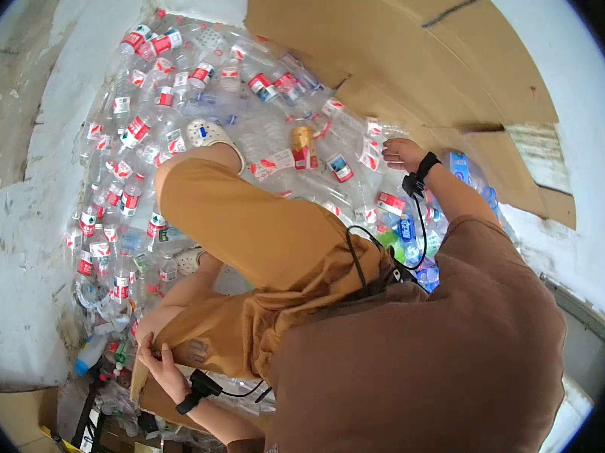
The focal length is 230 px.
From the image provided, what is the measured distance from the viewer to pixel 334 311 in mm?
324

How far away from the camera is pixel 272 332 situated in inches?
14.14

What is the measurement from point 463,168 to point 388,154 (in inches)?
15.74

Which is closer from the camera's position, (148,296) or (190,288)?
(190,288)

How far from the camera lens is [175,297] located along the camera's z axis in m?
0.501

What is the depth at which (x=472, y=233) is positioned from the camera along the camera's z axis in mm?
217

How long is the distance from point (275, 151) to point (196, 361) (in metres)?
0.635

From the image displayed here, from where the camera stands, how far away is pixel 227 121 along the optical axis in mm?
648

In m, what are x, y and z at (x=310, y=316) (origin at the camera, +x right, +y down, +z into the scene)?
(0.014, 0.140, 0.343)

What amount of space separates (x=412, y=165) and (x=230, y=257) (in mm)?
406

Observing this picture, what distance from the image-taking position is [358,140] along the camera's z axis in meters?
0.751

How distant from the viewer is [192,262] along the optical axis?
718 mm

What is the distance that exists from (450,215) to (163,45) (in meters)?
0.827

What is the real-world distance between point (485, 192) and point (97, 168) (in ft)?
4.575

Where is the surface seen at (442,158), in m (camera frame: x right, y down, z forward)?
(0.555, -0.263, 0.763)

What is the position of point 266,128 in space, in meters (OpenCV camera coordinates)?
(-0.114, -0.317, 0.697)

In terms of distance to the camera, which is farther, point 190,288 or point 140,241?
point 140,241

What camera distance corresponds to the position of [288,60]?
569 millimetres

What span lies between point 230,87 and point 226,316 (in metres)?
0.592

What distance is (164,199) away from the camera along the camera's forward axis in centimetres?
28.8
